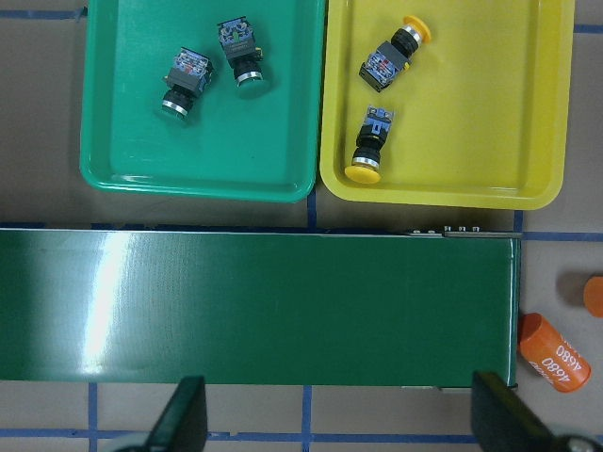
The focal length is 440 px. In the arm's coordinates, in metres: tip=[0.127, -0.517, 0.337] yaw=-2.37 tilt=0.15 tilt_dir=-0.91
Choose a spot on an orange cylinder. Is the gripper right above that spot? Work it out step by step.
Orange cylinder: at (549, 353)
Spot straight below the gripper: (312, 294)
Offset right in the picture ≈ 0.260 m
Offset up in the picture ≈ -0.076 m
Picture right, in the arm's axes = (cos(yaw), sin(yaw)) = (cos(-2.37), sin(-2.37)) = (-0.717, -0.697)
Picture up, in the arm's axes = (-sin(yaw), cos(yaw)) = (0.697, -0.717)
Move = offset right · picture right + offset up · picture up = 0.260 · (-0.717, -0.697) + (-0.076) · (0.697, -0.717) = (-0.239, -0.127) m
Target = tip + move = (0.127, -0.517) + (-0.239, -0.127) = (-0.112, -0.644) m
Distance to move = √((-0.239)² + (-0.127)²) = 0.271 m
Lined up (within 0.02 m)? 0.271 ≥ 0.02, so no
